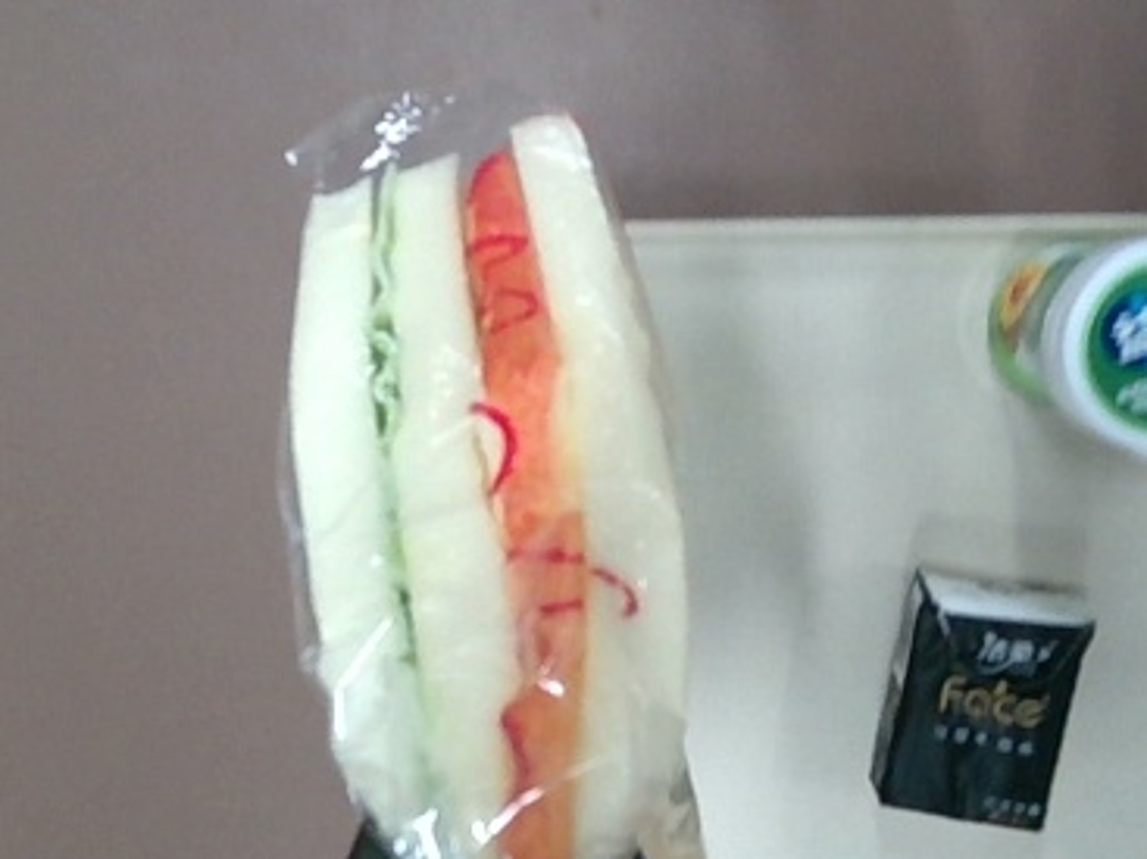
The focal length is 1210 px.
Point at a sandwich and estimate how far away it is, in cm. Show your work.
Location: (485, 591)
Endpoints: (304, 644), (685, 597)
Apparent size = √((685 − 304)² + (644 − 597)²) = 384 px
Physical size ≈ 5.0 cm
Depth = focal length × physical size / apparent size = 1210 × 5.0 / 384 = 15.8 cm
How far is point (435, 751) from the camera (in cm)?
14.2
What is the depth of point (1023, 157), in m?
0.38
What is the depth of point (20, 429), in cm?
41.1
